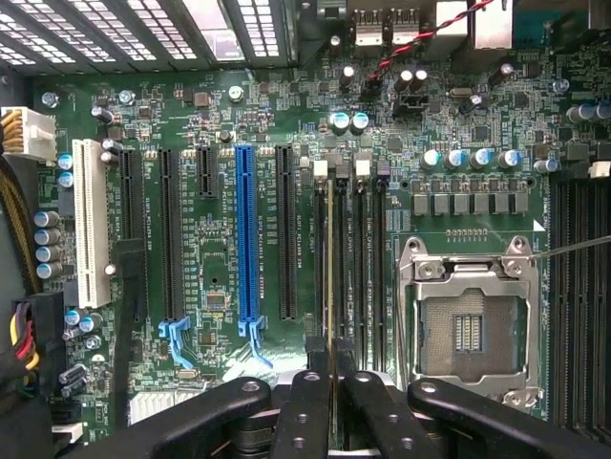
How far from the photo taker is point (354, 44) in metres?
0.186

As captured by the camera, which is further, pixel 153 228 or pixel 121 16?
pixel 153 228

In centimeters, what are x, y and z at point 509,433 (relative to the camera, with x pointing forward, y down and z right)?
(8.1, 4.3, 4.5)

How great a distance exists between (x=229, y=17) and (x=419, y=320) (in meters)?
0.169

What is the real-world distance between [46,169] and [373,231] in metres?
0.180

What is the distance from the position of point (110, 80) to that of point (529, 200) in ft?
0.767

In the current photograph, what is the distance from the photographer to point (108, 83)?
201mm

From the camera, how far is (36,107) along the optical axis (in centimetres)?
20.1

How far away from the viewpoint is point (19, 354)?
159 mm

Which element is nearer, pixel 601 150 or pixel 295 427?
pixel 295 427

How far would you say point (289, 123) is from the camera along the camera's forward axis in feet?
0.656

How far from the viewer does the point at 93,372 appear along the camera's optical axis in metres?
0.208

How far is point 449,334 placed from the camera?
0.656ft

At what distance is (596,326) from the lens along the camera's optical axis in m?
0.196

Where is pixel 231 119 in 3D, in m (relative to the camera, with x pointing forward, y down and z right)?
(0.201, -0.061, -0.039)

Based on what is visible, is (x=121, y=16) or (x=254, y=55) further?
(x=254, y=55)

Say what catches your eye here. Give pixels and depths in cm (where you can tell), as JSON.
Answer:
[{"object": "green motherboard", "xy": [219, 259], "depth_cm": 20.3}, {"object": "empty CPU socket", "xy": [470, 325], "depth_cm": 20.1}, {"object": "ram", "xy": [331, 267]}]

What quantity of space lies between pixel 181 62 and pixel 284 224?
0.097 m
